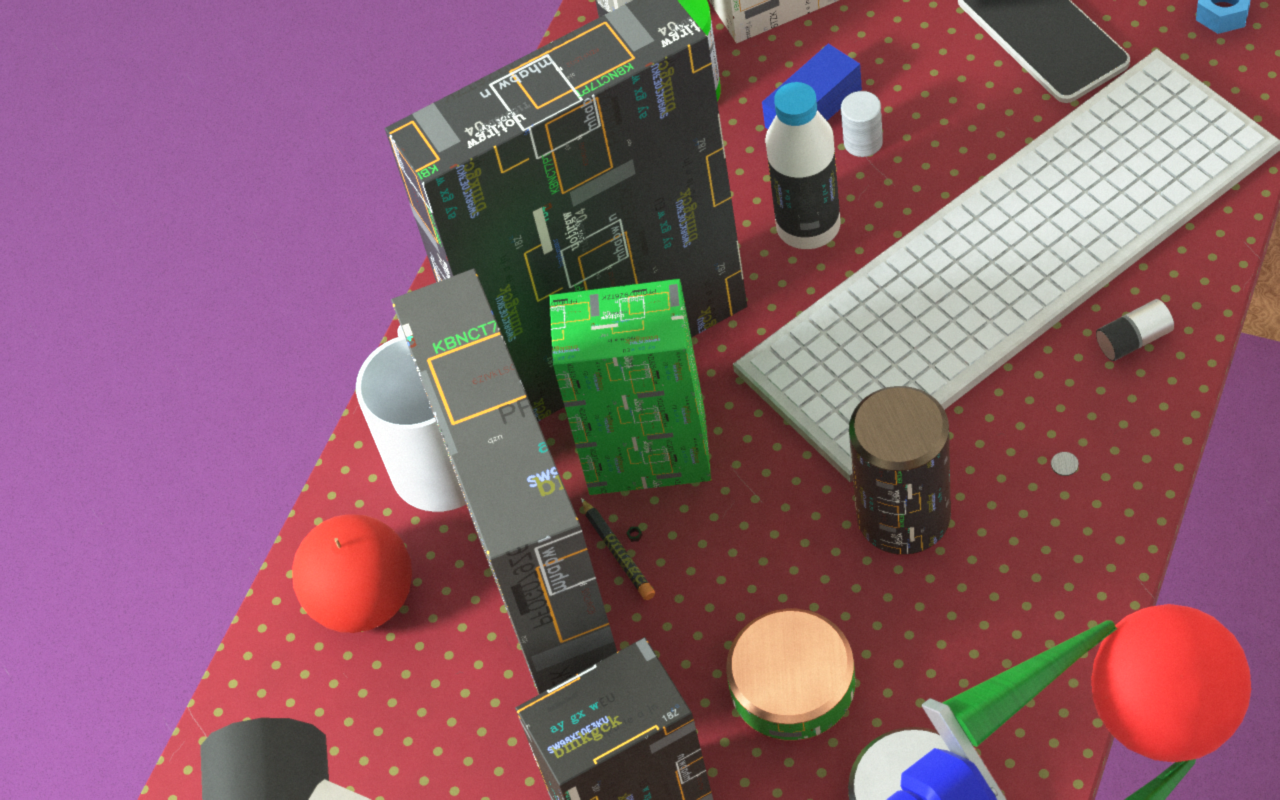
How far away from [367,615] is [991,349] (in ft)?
1.602

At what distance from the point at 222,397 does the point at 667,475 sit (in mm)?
1319

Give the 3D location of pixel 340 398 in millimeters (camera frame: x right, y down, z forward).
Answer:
(-367, -2, 2832)

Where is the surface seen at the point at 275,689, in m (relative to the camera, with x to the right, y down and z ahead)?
(-0.255, 0.202, 1.614)

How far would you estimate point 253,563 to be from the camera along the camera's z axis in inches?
107.05

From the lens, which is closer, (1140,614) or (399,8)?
(1140,614)

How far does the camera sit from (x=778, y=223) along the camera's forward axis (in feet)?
5.769

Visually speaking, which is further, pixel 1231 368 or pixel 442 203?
pixel 1231 368

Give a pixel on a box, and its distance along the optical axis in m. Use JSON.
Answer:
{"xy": [507, 478], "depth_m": 1.339}

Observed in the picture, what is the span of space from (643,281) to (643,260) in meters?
0.023

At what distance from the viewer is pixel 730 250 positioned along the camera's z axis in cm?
167.5

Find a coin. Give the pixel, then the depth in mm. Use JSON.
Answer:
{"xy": [1064, 464], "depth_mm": 1632}

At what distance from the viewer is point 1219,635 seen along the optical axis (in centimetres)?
110.7

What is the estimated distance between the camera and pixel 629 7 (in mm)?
1509

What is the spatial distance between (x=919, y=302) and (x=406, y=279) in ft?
4.322

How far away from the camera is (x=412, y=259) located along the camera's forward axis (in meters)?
2.936

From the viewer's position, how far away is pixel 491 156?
1464 mm

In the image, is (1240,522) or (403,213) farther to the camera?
(403,213)

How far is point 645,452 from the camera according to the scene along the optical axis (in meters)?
1.624
